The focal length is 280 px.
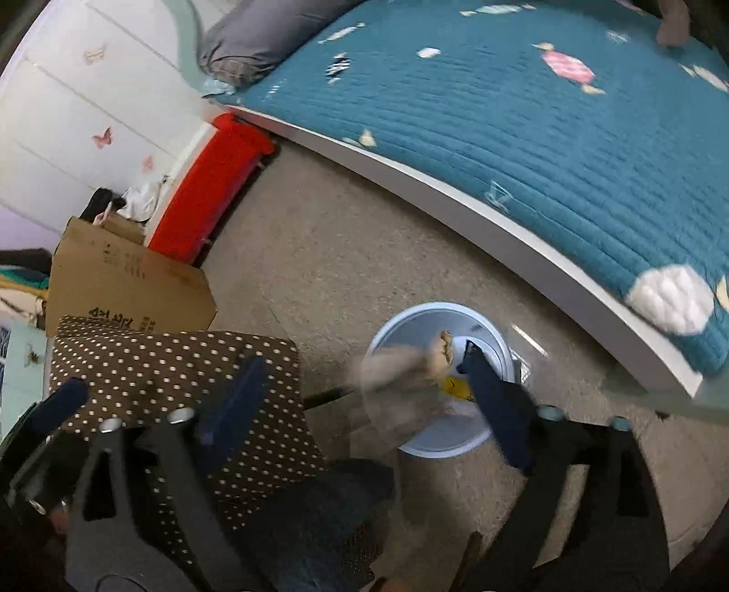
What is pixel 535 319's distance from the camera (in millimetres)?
568

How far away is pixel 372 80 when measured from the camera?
43.3cm

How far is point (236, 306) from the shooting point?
3.666ft

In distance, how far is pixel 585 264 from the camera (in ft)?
0.670

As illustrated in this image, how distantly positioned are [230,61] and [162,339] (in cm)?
99.0

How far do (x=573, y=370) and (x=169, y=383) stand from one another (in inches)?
28.06

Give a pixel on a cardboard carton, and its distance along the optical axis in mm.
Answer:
(127, 283), 825 mm

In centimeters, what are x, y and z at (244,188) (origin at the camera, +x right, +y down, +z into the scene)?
(-67.1, -50.8, 138.0)

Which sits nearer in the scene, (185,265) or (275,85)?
(275,85)

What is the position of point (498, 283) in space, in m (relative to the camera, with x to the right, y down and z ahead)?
(0.324, 0.007, 0.637)

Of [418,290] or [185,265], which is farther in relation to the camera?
[185,265]

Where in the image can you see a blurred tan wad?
(401, 369)

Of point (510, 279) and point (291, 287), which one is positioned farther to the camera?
point (291, 287)

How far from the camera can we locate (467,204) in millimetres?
303

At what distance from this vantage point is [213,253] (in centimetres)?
134.7

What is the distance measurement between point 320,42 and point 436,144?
74.7cm

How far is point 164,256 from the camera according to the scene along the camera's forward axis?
1154 millimetres

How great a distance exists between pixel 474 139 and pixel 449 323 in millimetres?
313

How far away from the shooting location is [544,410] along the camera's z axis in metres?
0.069
